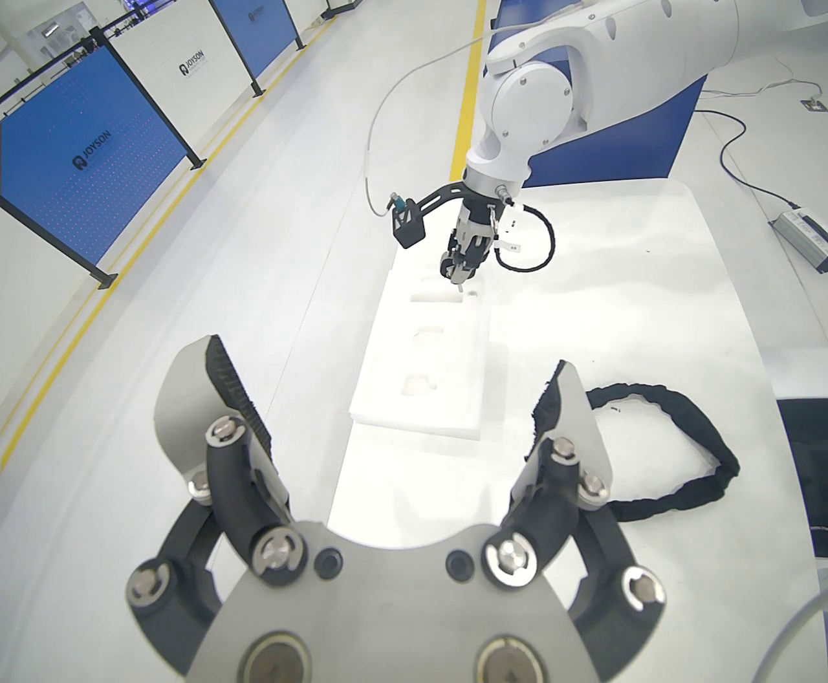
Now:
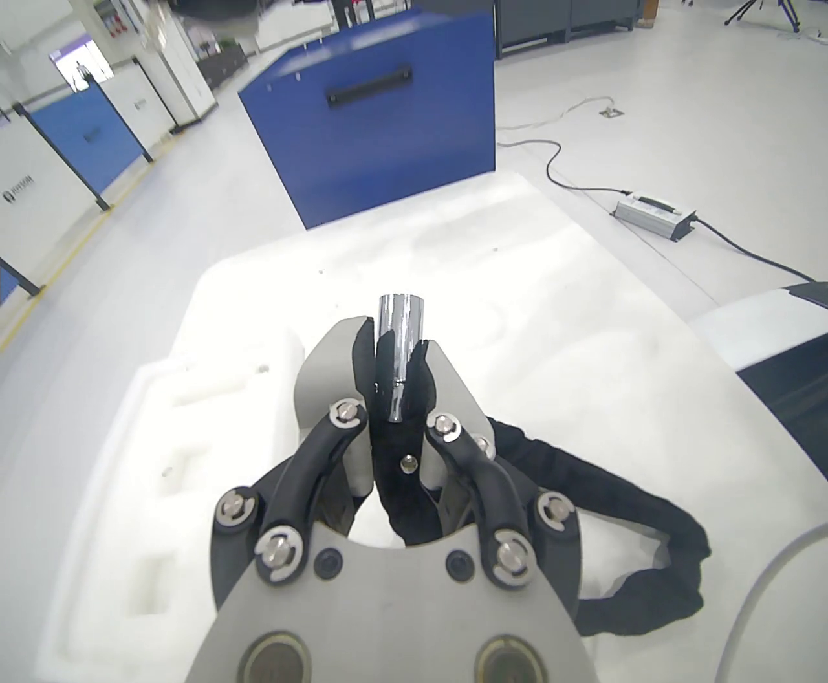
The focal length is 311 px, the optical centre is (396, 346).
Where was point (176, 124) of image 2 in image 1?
[328, 8]
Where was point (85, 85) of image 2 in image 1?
out of view
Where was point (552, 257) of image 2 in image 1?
[687, 272]
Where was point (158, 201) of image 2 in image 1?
[308, 96]
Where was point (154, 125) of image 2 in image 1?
[309, 9]
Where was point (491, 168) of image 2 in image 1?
[666, 175]
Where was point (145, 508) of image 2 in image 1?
[406, 350]
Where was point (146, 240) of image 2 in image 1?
[297, 136]
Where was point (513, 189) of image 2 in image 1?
[678, 202]
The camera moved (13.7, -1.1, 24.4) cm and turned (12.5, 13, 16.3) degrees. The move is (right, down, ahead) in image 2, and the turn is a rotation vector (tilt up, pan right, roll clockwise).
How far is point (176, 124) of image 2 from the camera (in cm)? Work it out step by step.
Match in image 1: (328, 8)
Lens distortion: too large to triangulate
Estimated depth ~ 485.1 cm
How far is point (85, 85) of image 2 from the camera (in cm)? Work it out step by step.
Match in image 1: out of view, so can't triangulate
Estimated depth ~ 319.1 cm
